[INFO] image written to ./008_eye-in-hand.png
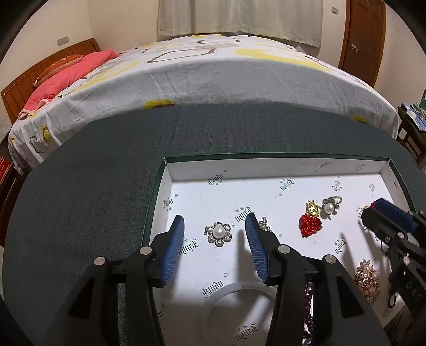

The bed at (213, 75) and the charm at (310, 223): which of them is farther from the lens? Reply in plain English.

It's the bed.

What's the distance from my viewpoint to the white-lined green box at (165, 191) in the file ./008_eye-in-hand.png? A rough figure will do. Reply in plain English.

About 0.15 m from the camera.

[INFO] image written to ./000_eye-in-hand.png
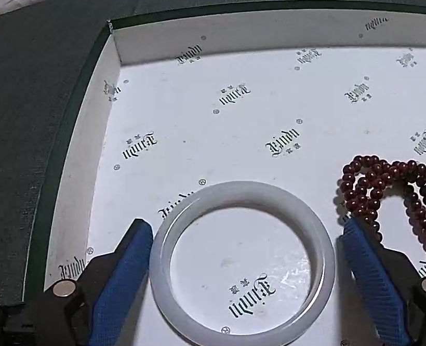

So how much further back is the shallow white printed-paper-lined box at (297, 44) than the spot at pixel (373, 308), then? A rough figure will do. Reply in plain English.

Roughly 0.11 m farther from the camera.

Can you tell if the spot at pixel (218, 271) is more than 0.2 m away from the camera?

no

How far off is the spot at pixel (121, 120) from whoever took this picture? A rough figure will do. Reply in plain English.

It's about 0.17 m away.

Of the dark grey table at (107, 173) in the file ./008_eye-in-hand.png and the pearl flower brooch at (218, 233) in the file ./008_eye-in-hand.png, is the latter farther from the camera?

no

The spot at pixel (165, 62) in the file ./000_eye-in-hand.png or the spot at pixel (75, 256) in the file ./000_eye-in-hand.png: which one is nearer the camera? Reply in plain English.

The nearer one is the spot at pixel (75, 256) in the file ./000_eye-in-hand.png.

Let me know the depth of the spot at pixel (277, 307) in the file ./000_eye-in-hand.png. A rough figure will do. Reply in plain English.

Depth: 0.11 m.

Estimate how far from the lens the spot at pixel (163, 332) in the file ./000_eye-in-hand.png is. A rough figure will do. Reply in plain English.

The camera is 0.11 m from the spot at pixel (163, 332) in the file ./000_eye-in-hand.png.

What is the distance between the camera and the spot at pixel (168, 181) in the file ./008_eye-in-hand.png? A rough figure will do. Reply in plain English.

Somewhere near 0.16 m.

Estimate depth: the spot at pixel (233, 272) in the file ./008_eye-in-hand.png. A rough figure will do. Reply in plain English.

About 0.12 m.

